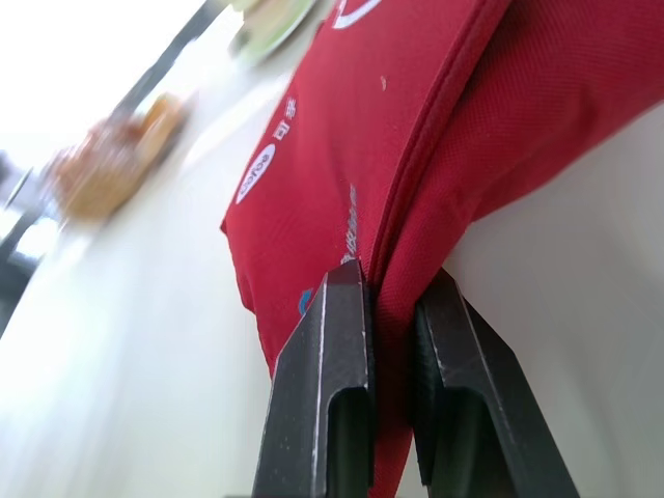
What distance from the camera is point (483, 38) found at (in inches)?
2.57

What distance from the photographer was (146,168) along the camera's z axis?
1.577 ft

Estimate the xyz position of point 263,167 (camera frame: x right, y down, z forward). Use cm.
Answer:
(-3.1, -3.5, 17.8)

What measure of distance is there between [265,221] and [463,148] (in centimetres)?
10.4

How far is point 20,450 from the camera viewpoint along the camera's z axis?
0.362 metres

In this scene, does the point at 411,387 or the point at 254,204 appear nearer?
the point at 411,387

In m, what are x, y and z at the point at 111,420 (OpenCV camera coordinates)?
(-0.156, 0.123, 0.280)

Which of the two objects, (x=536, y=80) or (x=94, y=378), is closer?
(x=536, y=80)

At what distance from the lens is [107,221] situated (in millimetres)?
498

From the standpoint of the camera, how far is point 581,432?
10.5cm

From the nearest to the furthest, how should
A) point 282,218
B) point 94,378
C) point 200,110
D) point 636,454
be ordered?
1. point 636,454
2. point 282,218
3. point 94,378
4. point 200,110

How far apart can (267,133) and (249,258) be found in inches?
2.52

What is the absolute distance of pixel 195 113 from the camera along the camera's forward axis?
0.456 meters

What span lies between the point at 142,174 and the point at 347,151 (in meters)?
0.432

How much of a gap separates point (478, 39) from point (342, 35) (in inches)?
3.44

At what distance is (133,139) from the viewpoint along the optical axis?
0.452m

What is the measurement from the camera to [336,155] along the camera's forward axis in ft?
0.423

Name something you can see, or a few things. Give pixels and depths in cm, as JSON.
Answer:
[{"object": "red fabric", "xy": [414, 144], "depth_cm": 6.9}]
